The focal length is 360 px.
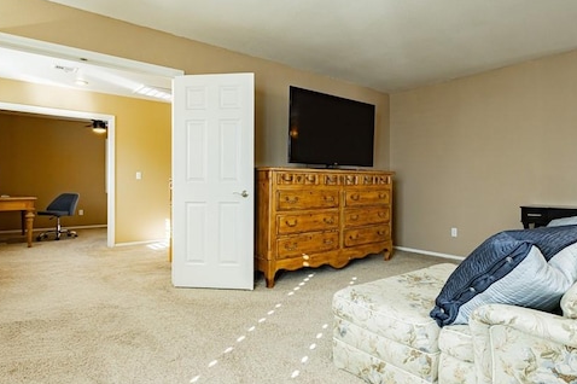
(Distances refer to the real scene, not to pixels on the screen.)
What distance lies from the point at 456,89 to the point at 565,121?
1.33 m

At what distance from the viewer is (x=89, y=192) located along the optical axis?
8256mm

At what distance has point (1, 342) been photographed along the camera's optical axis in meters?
2.31

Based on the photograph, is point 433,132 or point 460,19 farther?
point 433,132

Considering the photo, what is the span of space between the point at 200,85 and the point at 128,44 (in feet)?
2.28

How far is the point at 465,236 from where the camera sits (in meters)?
4.49

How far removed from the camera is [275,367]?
1929 mm

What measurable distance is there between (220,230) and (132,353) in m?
1.44

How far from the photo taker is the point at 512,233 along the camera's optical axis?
1.38m

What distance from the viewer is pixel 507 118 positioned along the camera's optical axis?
4.08 metres

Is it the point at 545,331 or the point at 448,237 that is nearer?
the point at 545,331

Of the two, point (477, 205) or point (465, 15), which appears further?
point (477, 205)

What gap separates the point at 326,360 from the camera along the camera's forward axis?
1984 millimetres

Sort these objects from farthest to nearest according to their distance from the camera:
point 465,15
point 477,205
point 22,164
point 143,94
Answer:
point 22,164
point 143,94
point 477,205
point 465,15

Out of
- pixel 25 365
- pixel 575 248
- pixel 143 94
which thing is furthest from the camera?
pixel 143 94

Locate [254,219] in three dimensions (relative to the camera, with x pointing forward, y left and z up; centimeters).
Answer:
(356, 33, -26)

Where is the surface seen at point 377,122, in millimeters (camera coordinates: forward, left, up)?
(5279, -1333, 1036)

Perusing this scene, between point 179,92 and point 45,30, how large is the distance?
1068 mm

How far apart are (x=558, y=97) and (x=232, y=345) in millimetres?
4036

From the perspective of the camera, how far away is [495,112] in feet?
13.8

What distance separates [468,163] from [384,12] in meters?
2.43

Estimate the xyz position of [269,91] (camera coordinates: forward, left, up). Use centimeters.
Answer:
(420, 21, 118)

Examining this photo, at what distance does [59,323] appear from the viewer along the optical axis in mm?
2619
